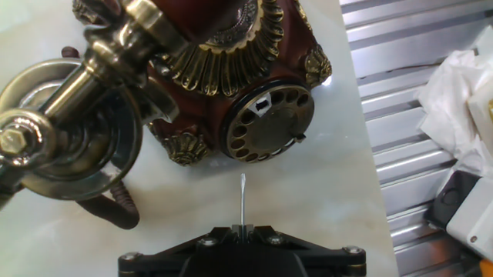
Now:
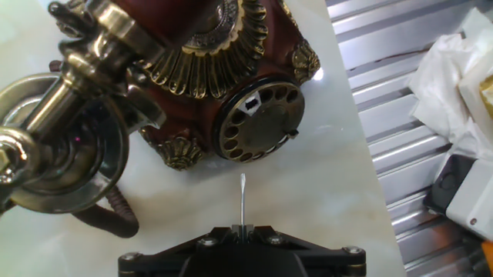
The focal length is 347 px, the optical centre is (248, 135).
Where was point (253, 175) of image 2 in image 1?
[256, 175]
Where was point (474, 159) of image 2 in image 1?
[479, 177]
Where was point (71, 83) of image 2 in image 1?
[93, 70]
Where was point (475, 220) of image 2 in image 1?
[475, 238]
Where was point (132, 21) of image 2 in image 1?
[160, 13]
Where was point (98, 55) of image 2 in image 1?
[123, 44]
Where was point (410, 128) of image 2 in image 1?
[416, 141]
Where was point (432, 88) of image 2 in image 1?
[441, 102]
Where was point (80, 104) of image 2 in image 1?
[100, 92]
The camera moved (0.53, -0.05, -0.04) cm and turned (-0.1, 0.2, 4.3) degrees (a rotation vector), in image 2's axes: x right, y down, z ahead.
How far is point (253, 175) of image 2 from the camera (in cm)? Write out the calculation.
Same point in image 1: (256, 175)
Lens distortion: small
Without the rotation = (256, 175) rotated by (0.1, -0.2, -4.3) degrees = (258, 174)
Parallax in x = 258 − 253 = 5 px, too small to triangulate
Depth by eye ≈ 37.7 cm
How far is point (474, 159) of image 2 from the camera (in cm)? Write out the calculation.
Same point in image 1: (479, 177)
Lens distortion: small
Without the rotation = (479, 177) rotated by (0.1, -0.2, -4.3) degrees = (480, 159)
Parallax in x = 480 − 474 = 6 px, too small to triangulate
Depth by eye ≈ 38.0 cm
